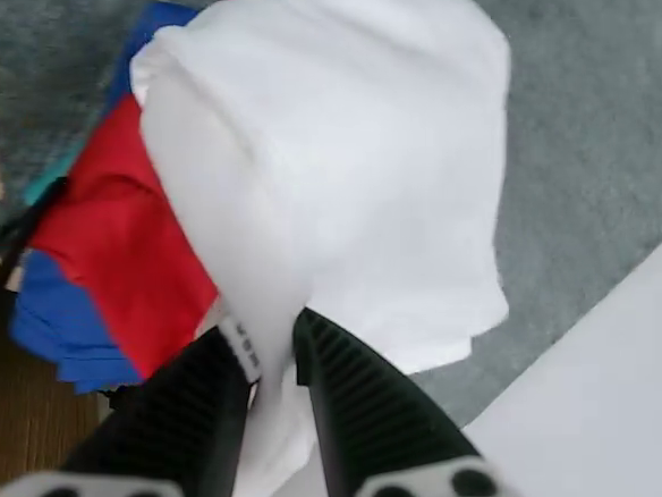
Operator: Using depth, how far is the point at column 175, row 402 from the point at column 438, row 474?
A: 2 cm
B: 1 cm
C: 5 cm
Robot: C
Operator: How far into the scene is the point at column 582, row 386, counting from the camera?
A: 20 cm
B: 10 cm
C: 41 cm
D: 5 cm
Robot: C
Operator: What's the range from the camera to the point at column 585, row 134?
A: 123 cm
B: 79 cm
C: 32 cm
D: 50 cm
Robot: C
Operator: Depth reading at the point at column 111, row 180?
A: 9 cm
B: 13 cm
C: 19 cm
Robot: C
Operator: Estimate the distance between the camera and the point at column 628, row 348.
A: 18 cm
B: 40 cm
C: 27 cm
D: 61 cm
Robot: B
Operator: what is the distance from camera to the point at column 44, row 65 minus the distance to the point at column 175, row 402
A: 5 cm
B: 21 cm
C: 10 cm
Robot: C
